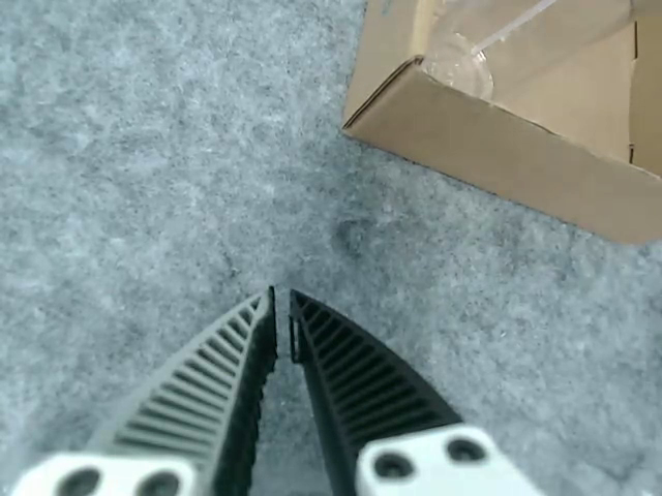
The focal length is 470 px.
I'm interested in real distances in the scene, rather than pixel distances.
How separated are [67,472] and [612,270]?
0.216m

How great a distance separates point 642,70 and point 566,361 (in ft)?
0.491

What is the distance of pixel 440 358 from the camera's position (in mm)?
176

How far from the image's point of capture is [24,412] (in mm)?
134

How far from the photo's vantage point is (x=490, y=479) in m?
0.071

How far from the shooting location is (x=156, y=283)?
0.495 ft

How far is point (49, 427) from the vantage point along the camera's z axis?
13.5 centimetres

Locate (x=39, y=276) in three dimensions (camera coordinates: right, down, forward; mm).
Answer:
(-87, 6, 142)

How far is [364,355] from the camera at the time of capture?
0.353 feet

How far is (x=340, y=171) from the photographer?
0.177 m

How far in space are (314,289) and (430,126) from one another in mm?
69

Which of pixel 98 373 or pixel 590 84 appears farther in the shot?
pixel 590 84

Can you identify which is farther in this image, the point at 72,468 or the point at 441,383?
the point at 441,383

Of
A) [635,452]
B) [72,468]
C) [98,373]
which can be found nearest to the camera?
[72,468]

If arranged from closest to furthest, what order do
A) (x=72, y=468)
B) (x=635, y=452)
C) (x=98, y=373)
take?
(x=72, y=468) → (x=98, y=373) → (x=635, y=452)

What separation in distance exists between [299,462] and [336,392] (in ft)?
0.228

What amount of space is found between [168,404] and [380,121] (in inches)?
4.53

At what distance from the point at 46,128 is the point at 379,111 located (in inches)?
4.25

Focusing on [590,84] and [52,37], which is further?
[590,84]

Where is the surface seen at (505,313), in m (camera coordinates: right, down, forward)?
(0.071, 0.024, 0.188)

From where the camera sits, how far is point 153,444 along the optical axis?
0.082m

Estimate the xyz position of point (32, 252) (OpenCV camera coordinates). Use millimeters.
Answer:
(-90, -1, 142)

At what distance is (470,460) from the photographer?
0.078m
